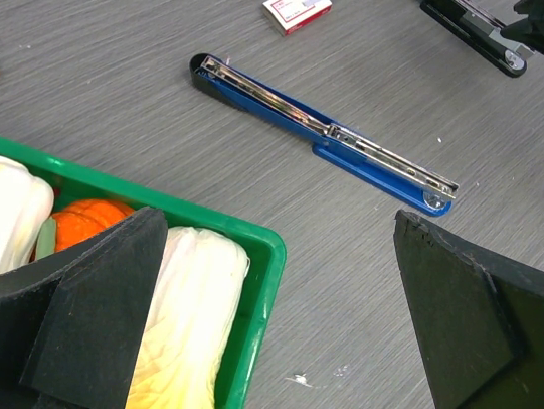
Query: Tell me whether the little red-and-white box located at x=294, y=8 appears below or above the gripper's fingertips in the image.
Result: above
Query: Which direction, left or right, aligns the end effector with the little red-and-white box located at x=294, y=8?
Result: right
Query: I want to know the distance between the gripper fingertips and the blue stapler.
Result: approx. 232 millimeters
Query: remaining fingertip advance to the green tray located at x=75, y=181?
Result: approx. 87 millimeters
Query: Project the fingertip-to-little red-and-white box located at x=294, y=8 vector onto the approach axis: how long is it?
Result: approx. 317 millimeters
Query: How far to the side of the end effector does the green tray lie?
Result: 142 millimeters left
